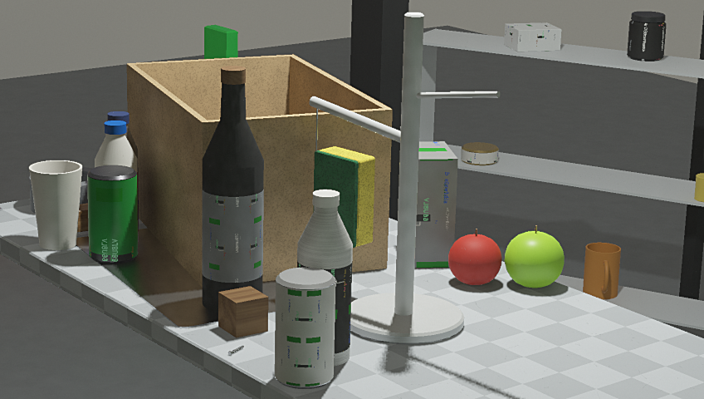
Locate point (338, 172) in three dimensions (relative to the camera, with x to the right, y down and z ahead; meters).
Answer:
(-0.017, -0.034, 2.007)

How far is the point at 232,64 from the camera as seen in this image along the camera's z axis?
2408 mm

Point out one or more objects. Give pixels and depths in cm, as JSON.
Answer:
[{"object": "box", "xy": [435, 204], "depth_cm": 216.0}, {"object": "sponge", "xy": [352, 189], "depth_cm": 199.6}]

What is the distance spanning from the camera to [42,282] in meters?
4.461

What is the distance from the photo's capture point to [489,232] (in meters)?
5.009

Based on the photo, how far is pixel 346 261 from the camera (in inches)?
71.44

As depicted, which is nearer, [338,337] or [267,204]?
[338,337]

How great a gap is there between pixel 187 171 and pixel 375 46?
135.4 centimetres

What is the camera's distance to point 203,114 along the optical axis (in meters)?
2.412

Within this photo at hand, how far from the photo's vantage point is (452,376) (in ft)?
5.966

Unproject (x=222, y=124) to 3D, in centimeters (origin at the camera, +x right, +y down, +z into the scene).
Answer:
(-15.8, -9.1, 195.3)

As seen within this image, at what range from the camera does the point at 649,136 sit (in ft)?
20.527

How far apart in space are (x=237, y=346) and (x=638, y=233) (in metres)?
3.306

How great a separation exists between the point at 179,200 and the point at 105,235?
109 mm

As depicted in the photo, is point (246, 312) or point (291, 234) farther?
point (291, 234)

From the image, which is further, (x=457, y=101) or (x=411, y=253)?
(x=457, y=101)

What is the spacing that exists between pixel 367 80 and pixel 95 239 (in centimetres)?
137.2

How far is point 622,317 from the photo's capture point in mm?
2016
